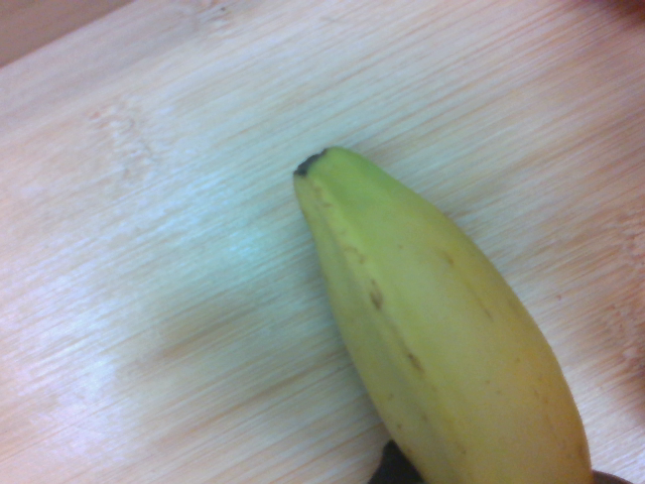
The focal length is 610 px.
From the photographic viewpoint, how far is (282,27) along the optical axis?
0.288 metres

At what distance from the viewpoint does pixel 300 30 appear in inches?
11.35

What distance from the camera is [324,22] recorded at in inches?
11.37
